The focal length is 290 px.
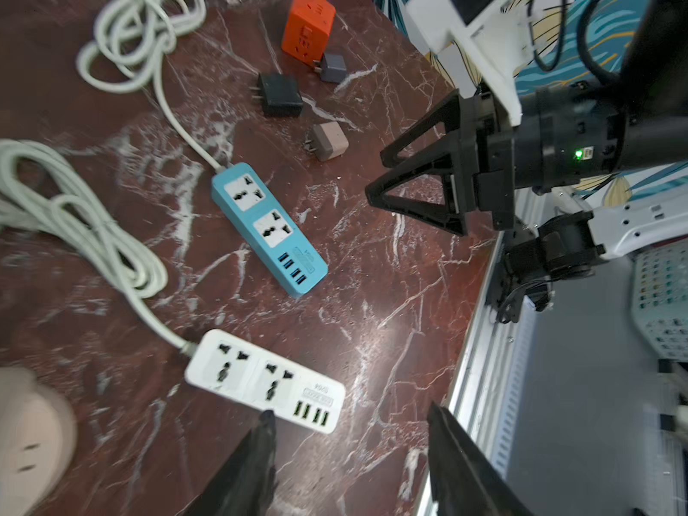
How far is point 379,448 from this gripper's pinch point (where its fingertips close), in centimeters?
31.0

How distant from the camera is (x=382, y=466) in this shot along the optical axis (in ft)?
1.144

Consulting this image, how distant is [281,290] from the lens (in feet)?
1.163

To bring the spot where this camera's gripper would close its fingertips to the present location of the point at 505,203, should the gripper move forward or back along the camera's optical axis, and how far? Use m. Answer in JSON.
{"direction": "forward", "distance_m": 0.084}

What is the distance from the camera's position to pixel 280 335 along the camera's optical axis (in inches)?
13.40

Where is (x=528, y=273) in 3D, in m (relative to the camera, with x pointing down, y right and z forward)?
(0.025, 0.313, 0.480)

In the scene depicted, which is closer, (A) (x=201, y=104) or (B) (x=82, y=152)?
(B) (x=82, y=152)

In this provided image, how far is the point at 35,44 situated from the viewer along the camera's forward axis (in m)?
0.316

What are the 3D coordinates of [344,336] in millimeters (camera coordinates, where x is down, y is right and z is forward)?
(95, 1, 372)

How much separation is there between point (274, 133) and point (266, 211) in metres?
0.132

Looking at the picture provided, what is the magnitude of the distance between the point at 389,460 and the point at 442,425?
32.9 centimetres

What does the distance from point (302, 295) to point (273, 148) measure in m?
0.197

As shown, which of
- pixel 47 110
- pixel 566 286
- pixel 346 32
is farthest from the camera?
pixel 566 286

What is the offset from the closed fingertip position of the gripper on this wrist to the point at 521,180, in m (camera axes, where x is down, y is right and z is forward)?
(-0.098, 0.115, 0.094)

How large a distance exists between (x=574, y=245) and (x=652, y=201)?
9.2 cm

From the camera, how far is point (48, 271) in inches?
10.71

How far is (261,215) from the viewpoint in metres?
0.336

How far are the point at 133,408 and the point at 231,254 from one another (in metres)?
0.163

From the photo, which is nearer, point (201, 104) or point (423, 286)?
point (201, 104)

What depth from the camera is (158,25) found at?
13.73 inches

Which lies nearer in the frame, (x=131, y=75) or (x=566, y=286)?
(x=131, y=75)

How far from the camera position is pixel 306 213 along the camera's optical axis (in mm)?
395

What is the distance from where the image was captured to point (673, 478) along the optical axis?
0.555m

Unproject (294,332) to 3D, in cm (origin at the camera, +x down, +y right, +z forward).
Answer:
(8.4, -5.8, 34.8)

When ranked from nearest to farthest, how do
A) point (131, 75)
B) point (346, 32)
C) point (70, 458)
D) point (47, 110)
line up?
point (70, 458) < point (47, 110) < point (131, 75) < point (346, 32)

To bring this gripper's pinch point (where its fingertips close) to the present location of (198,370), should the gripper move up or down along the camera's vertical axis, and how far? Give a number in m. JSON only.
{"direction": "down", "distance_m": 0.048}

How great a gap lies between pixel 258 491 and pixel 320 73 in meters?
0.515
